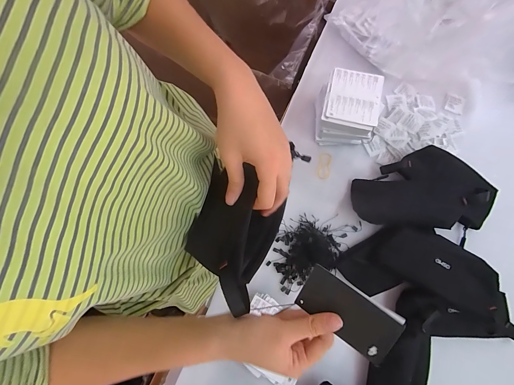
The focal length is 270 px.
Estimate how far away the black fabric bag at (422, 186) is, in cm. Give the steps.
Edges: (351, 182), (497, 191)
Actual size ≈ 27.1 cm
Size in the image = √((497 - 351)² + (191 - 182)²) = 146 px
Depth = focal length × actual size / size in the image = 270 × 27.1 / 146 = 50.1 cm
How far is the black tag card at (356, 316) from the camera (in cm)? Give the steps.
Edges: (302, 286), (394, 344)
Actual size ≈ 10.2 cm
Size in the image = √((394 - 302)² + (344 - 286)²) = 109 px
Depth = focal length × actual size / size in the image = 270 × 10.2 / 109 = 25.3 cm
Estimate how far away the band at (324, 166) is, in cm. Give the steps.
Edges: (325, 153), (322, 179)
Actual size ≈ 5.4 cm
Size in the image = √((325 - 322)² + (179 - 153)²) = 26 px
Depth = focal length × actual size / size in the image = 270 × 5.4 / 26 = 56.1 cm
